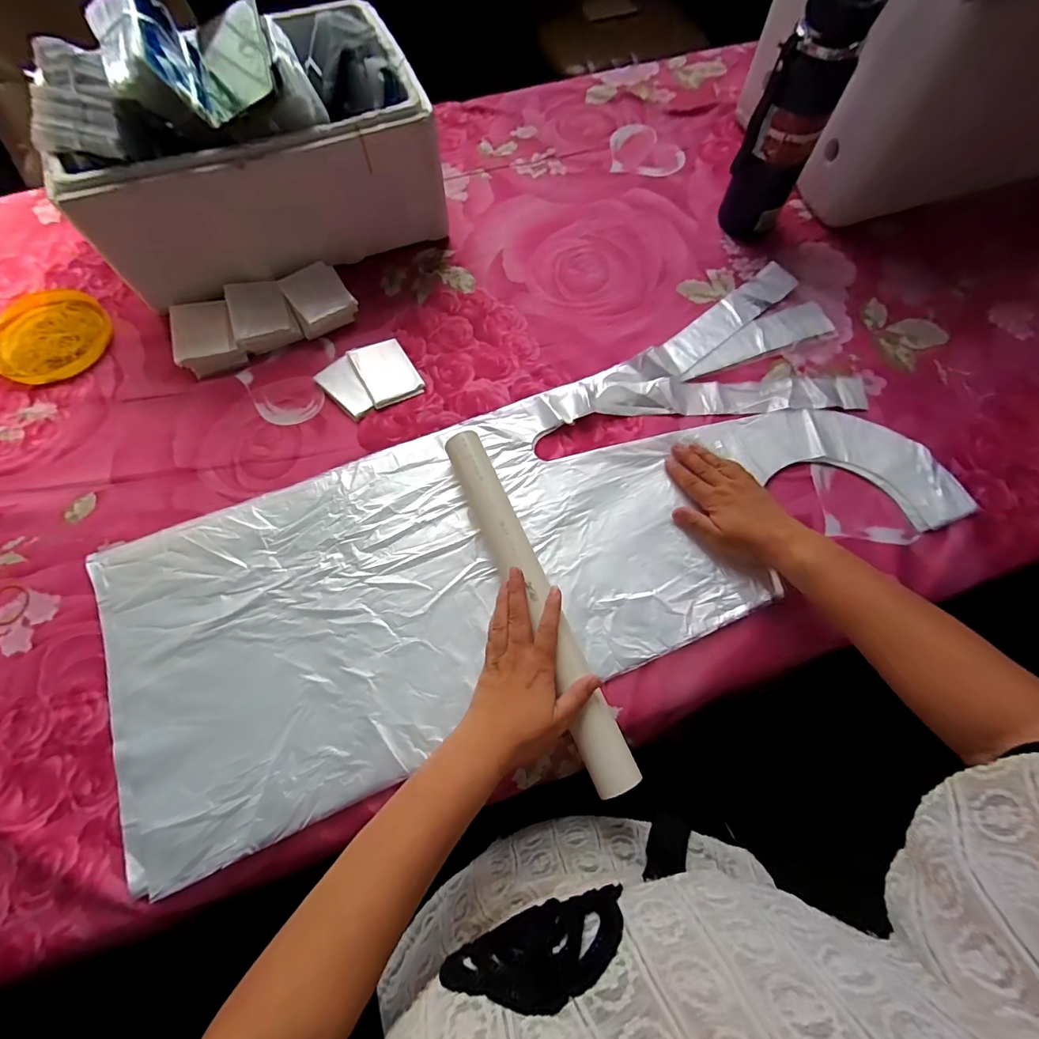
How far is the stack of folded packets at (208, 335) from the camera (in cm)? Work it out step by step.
Edges: (196, 303), (215, 375)
Actual size ~ 9.1 cm
Apparent size = sqrt((215 - 196)**2 + (375 - 303)**2) = 74 px
Focal length ~ 460 px
Depth = focal length * actual size / apparent size = 460 * 9.1 / 74 = 56.6 cm
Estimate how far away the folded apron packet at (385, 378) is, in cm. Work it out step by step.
Edges: (372, 344), (401, 401)
Actual size ~ 7.7 cm
Apparent size = sqrt((401 - 372)**2 + (401 - 344)**2) = 64 px
Depth = focal length * actual size / apparent size = 460 * 7.7 / 64 = 55.3 cm
